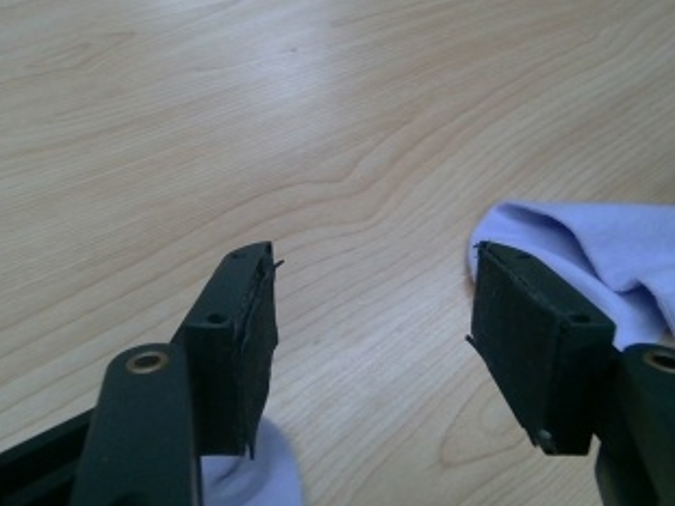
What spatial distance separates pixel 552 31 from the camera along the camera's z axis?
0.304 m

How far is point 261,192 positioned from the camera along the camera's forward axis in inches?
8.47

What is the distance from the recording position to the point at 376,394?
169mm

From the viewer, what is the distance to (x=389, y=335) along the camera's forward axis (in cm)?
18.2

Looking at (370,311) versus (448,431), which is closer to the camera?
(448,431)

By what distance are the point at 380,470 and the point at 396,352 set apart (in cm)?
4.2

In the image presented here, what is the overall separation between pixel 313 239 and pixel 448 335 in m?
0.068

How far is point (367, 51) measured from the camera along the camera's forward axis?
0.916ft

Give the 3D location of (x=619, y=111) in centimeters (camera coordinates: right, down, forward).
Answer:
(15.8, -7.9, 26.5)

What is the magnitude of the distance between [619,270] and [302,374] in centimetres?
14.2

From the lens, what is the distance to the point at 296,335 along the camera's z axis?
17.9cm

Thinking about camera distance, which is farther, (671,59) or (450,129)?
(671,59)

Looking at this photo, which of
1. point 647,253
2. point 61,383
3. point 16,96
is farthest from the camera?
point 16,96

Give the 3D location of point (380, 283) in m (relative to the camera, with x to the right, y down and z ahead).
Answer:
(0.018, 0.012, 0.194)

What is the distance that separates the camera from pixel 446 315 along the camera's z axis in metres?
0.188

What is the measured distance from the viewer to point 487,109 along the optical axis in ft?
0.846

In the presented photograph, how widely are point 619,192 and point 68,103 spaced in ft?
0.917

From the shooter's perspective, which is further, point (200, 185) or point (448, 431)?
point (200, 185)

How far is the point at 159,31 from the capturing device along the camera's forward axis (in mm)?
275

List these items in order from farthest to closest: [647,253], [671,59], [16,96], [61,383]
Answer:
[671,59] > [16,96] > [647,253] > [61,383]

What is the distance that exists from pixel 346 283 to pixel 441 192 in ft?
0.224

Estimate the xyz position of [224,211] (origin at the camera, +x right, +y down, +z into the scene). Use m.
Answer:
(-0.050, -0.018, 0.207)
